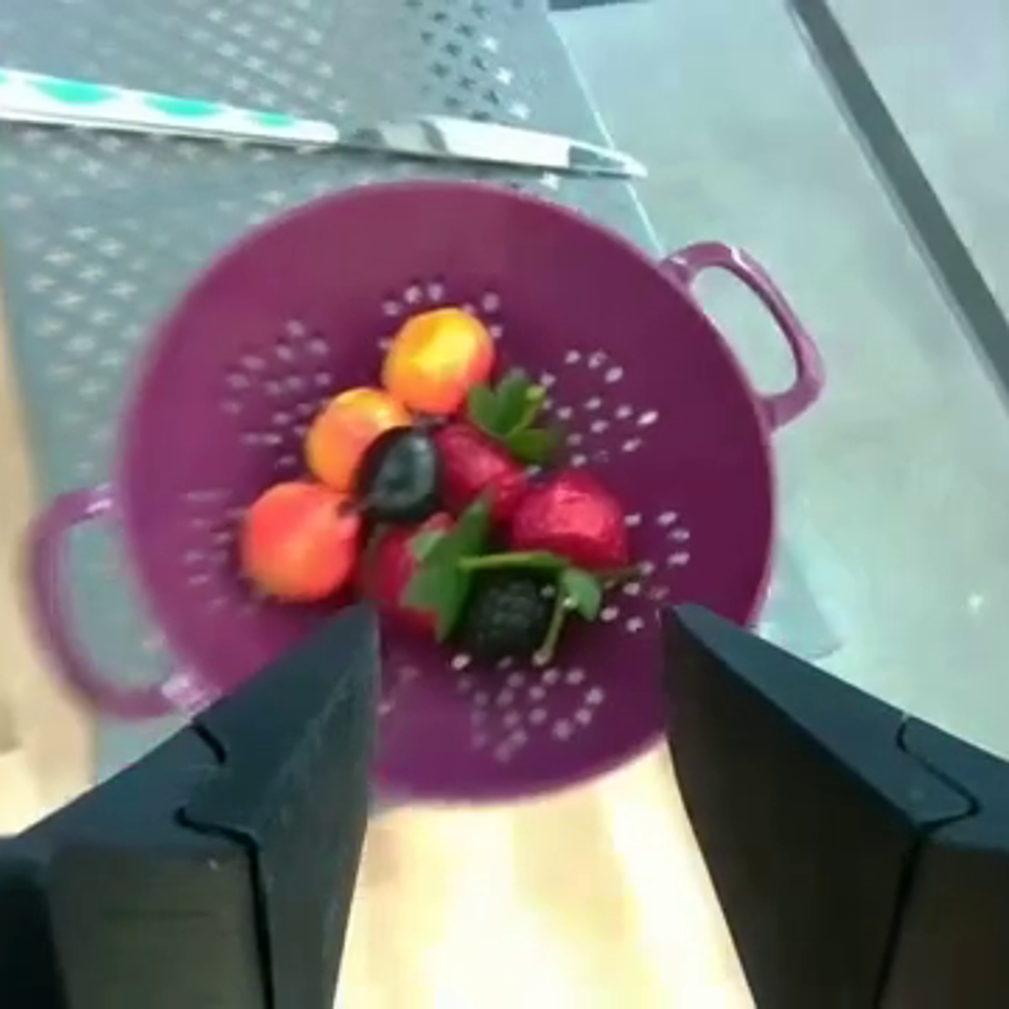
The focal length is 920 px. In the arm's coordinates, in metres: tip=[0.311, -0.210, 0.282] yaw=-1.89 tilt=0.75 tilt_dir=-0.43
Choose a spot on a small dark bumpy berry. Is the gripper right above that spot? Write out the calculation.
Small dark bumpy berry: at (508, 606)
Spot straight below the gripper: (451, 752)
Error right in the image ≈ 0.017 m
Error up in the image ≈ 0.038 m
Image right, in the arm's axes = (cos(yaw), sin(yaw)) = (cos(-1.89), sin(-1.89)) = (-0.314, -0.949)
Image up, in the arm's axes = (-sin(yaw), cos(yaw)) = (0.949, -0.314)
Move = error right * image right + error up * image up = 0.017 * (-0.314, -0.949) + 0.038 * (0.949, -0.314) = (0.031, -0.028) m
Target = tip + move = (0.311, -0.210) + (0.031, -0.028) = (0.342, -0.238) m
Length of the move = sqrt(0.031^2 + (-0.028)^2) = 0.042 m
Lined up (within 0.02 m)? 0.042 >= 0.02, so no
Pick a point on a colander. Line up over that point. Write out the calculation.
Colander: at (503, 730)
Spot straight below the gripper: (451, 752)
Error right in the image ≈ 0.013 m
Error up in the image ≈ 0.006 m
Image right, in the arm's axes = (cos(yaw), sin(yaw)) = (cos(-1.89), sin(-1.89)) = (-0.314, -0.949)
Image up, in the arm's axes = (-sin(yaw), cos(yaw)) = (0.949, -0.314)
Move = error right * image right + error up * image up = 0.013 * (-0.314, -0.949) + 0.006 * (0.949, -0.314) = (0.002, -0.014) m
Target = tip + move = (0.311, -0.210) + (0.002, -0.014) = (0.313, -0.224) m
Length of the move = sqrt(0.002^2 + (-0.014)^2) = 0.014 m
Lined up before moving (within 0.02 m)? 0.014 < 0.02, so yes
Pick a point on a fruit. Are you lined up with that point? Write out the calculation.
Fruit: at (298, 536)
Spot straight below the gripper: (451, 752)
Error right in the image ≈ -0.036 m
Error up in the image ≈ 0.052 m
Image right, in the arm's axes = (cos(yaw), sin(yaw)) = (cos(-1.89), sin(-1.89)) = (-0.314, -0.949)
Image up, in the arm's axes = (-sin(yaw), cos(yaw)) = (0.949, -0.314)
Move = error right * image right + error up * image up = -0.036 * (-0.314, -0.949) + 0.052 * (0.949, -0.314) = (0.061, 0.018) m
Target = tip + move = (0.311, -0.210) + (0.061, 0.018) = (0.372, -0.192) m
Length of the move = sqrt(0.061^2 + 0.018^2) = 0.064 m
Lined up (within 0.02 m)? 0.064 >= 0.02, so no
